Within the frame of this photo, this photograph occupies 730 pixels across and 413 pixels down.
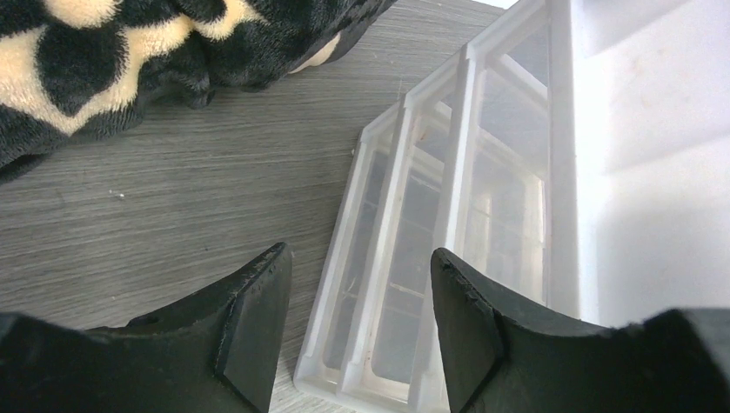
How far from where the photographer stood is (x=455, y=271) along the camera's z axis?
0.368ft

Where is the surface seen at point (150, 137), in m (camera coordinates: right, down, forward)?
(-0.148, -0.047, 0.257)

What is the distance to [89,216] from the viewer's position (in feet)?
0.743

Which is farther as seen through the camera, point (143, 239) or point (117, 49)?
point (143, 239)

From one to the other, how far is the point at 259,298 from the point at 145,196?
0.614 ft

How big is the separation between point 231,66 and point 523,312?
16.8 cm

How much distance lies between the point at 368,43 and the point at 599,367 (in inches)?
15.57

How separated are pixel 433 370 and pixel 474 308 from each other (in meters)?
0.084

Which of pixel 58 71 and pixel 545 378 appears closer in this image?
pixel 545 378

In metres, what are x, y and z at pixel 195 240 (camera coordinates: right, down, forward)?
(-0.115, 0.023, 0.255)

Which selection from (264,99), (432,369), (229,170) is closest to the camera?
(432,369)

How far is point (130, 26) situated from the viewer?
13.0cm

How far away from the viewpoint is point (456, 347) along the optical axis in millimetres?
106

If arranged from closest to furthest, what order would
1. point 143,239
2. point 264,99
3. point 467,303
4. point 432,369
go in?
1. point 467,303
2. point 432,369
3. point 143,239
4. point 264,99

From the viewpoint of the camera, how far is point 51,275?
21.0 centimetres

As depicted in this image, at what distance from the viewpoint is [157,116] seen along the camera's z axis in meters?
0.262

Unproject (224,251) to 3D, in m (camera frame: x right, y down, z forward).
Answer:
(-0.098, 0.032, 0.263)

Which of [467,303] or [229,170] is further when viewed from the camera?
[229,170]

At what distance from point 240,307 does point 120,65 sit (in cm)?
11.0

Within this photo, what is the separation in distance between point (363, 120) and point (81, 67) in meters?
0.250

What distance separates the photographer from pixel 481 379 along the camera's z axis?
8.3 cm

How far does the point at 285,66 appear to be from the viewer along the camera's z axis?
20.1 centimetres

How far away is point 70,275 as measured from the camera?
0.703 ft
